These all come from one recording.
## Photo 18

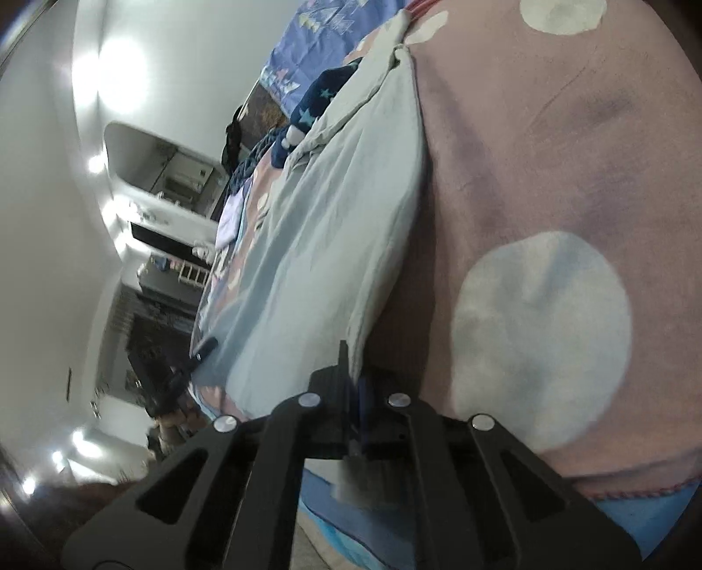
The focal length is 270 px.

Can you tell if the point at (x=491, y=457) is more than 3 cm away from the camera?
Yes
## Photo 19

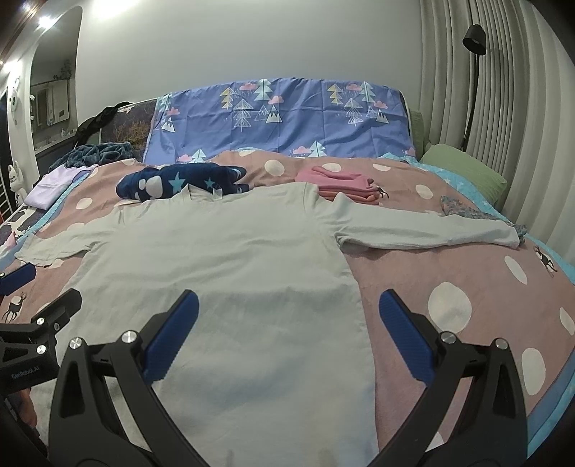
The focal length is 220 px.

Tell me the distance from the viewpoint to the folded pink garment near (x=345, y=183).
Around 50.0 cm
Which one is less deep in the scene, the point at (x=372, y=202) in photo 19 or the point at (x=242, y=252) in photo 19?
The point at (x=242, y=252) in photo 19
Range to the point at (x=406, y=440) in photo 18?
Around 6.9 cm
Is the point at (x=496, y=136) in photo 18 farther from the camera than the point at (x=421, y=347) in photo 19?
Yes
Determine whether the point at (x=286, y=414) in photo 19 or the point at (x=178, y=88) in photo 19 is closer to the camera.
The point at (x=286, y=414) in photo 19
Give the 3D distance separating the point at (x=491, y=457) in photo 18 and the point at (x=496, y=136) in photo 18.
Around 13.6 cm
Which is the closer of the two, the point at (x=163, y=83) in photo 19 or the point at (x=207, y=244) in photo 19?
The point at (x=207, y=244) in photo 19
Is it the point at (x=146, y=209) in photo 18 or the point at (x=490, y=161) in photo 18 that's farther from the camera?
The point at (x=146, y=209) in photo 18
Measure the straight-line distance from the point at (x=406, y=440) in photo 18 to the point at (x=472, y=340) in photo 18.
Around 5.5 cm
